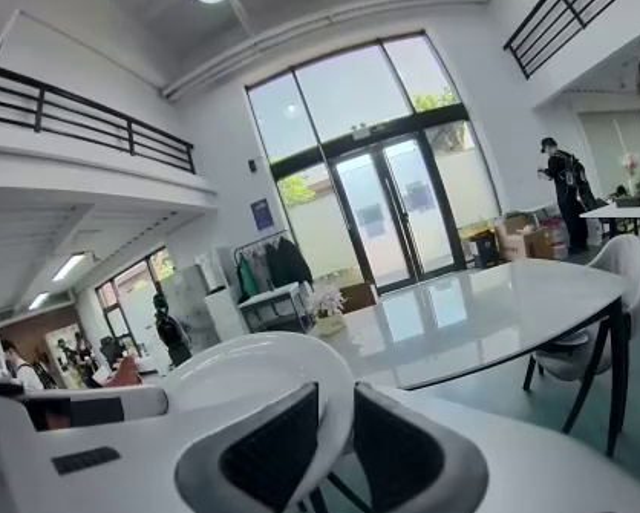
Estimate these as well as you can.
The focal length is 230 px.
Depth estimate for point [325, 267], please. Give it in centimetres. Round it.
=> 380 cm
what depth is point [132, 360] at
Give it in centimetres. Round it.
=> 318 cm
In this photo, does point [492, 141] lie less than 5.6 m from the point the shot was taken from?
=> Yes
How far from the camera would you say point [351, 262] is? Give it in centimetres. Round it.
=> 371 cm
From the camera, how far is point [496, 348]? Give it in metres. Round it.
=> 0.42 m
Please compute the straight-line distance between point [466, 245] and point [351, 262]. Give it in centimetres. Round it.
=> 195 cm
